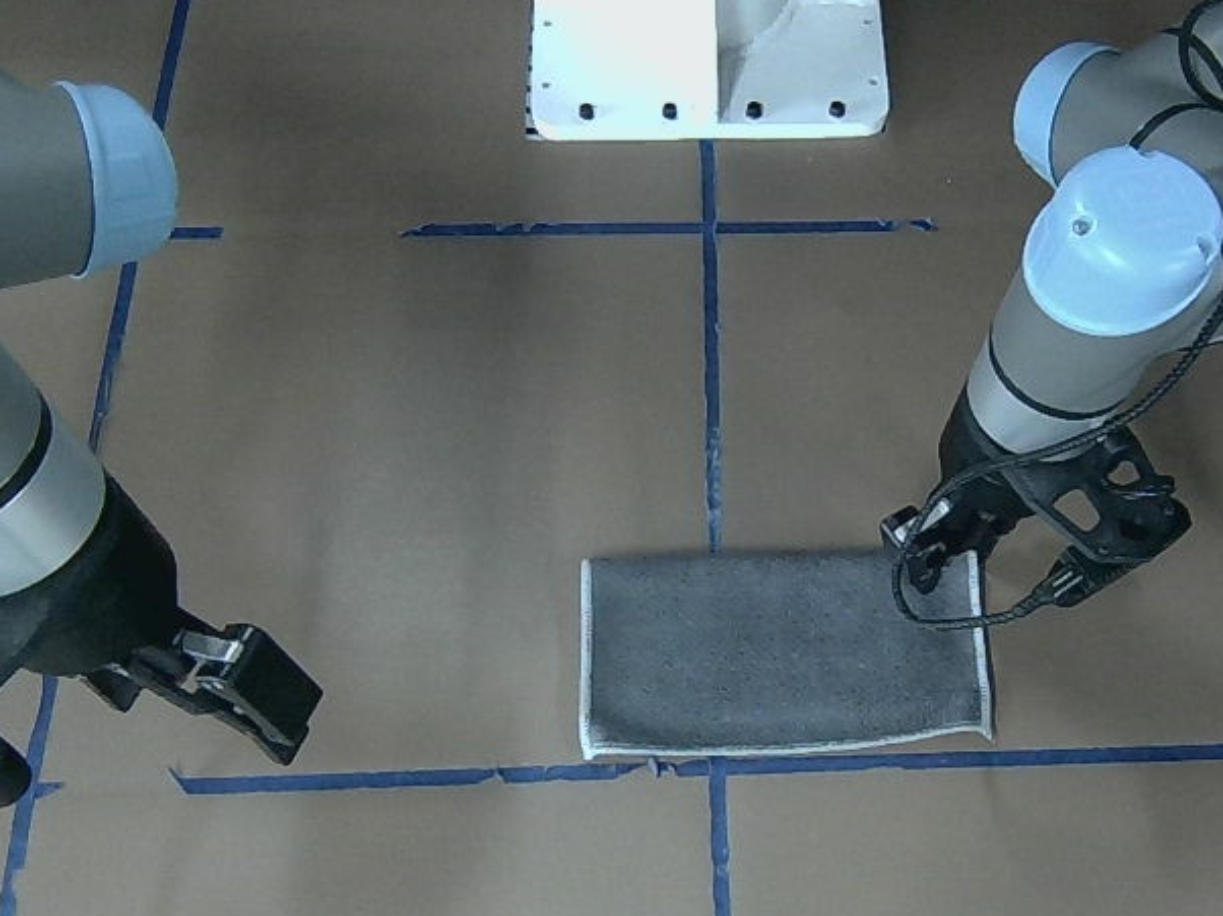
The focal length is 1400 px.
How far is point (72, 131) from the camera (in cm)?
55.8
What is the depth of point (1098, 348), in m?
0.623
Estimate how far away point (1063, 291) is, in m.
0.608
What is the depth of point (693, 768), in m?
0.834
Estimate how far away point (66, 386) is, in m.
0.918
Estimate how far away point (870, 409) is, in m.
0.940
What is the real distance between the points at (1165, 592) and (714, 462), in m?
0.303
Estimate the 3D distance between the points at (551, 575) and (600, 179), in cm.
31.5
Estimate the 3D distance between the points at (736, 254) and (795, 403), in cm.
12.9
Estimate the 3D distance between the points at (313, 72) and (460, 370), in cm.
29.2
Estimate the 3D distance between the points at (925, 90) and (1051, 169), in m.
0.333
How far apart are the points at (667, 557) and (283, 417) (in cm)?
27.8
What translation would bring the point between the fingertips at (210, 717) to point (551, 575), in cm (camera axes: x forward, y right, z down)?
21.0, 12.4, -7.2
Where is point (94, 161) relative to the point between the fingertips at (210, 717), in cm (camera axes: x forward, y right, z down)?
-10.7, 0.0, -23.2
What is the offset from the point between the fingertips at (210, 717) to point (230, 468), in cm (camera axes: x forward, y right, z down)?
23.1, -8.6, -14.1
